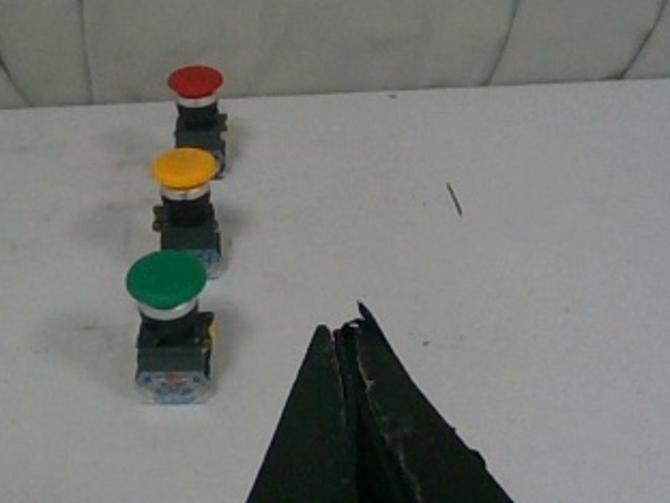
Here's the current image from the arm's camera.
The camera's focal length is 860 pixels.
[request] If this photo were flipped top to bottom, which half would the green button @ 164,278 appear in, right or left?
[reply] left
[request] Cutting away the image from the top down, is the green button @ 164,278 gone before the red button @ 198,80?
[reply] no
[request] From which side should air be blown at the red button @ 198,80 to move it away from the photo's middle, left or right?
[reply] right
